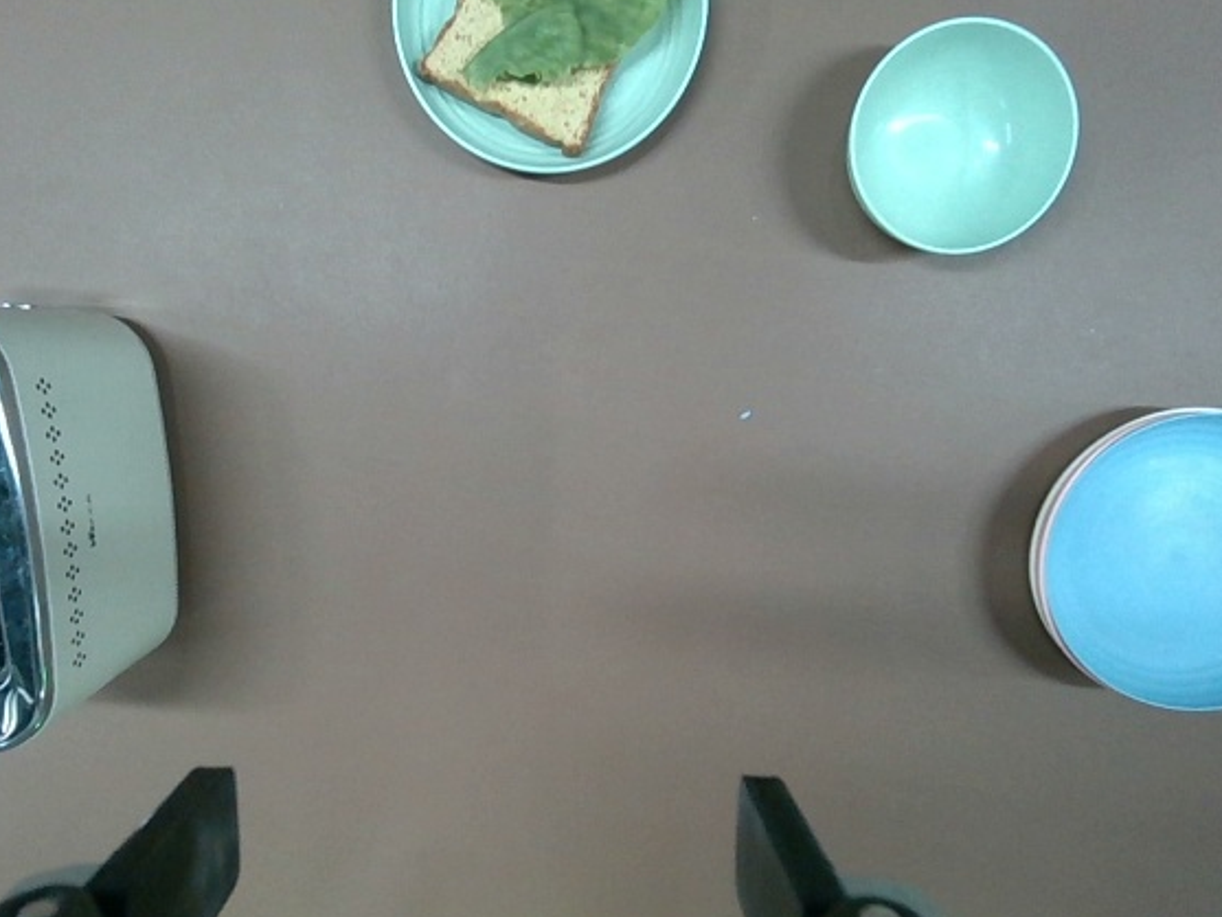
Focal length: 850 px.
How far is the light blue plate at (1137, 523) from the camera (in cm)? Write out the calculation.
Real size ≈ 18.9 cm
Edges: (1134, 422), (1134, 696)
Apparent size = 696 - 422 = 274 px
Distance = focal length * real size / apparent size = 850 * 18.9 / 274 = 58.6 cm
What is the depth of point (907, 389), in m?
0.587
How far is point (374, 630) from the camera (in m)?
0.634
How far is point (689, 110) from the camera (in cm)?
56.3
